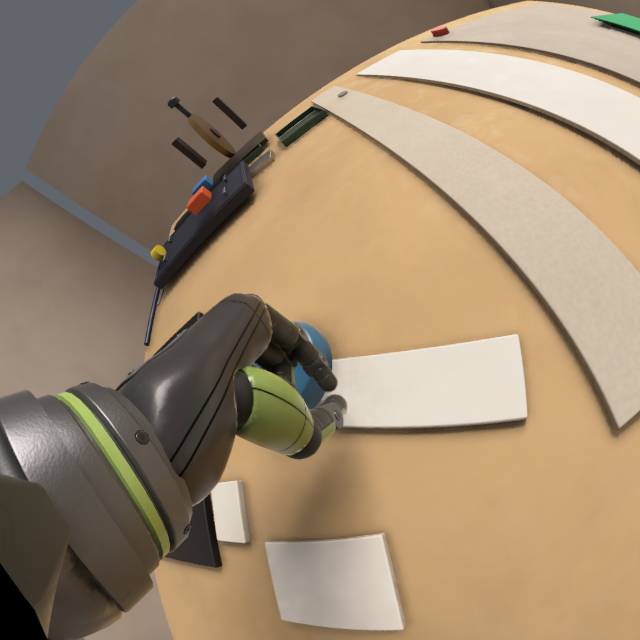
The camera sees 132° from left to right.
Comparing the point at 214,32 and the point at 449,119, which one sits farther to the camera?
the point at 214,32

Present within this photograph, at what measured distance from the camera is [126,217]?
5.393ft

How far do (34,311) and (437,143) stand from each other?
1.837 meters

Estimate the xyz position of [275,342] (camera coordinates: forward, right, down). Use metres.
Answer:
(0.166, -0.027, 0.014)

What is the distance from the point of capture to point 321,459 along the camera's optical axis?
0.216 metres

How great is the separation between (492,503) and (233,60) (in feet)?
6.795

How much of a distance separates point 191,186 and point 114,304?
98.2 centimetres

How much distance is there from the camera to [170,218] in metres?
1.798

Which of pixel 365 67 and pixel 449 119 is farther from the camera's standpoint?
pixel 365 67

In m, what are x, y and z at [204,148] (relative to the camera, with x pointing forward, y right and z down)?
(1.508, -0.777, -1.154)

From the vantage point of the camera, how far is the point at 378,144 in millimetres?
362

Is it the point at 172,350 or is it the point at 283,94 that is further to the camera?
the point at 283,94

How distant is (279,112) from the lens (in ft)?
4.829

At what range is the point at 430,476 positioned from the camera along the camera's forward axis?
162 mm

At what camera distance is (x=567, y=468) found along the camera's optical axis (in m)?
0.108

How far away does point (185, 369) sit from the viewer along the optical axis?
0.254ft

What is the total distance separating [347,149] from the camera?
15.97 inches

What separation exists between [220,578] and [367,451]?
25.0 cm

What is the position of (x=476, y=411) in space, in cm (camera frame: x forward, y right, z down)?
(15.8, 10.5, 6.1)

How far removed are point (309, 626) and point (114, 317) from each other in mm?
1893

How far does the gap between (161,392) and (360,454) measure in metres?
0.175

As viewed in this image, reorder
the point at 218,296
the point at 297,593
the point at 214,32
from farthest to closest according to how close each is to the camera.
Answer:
1. the point at 214,32
2. the point at 218,296
3. the point at 297,593

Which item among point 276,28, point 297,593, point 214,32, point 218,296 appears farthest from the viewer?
point 276,28
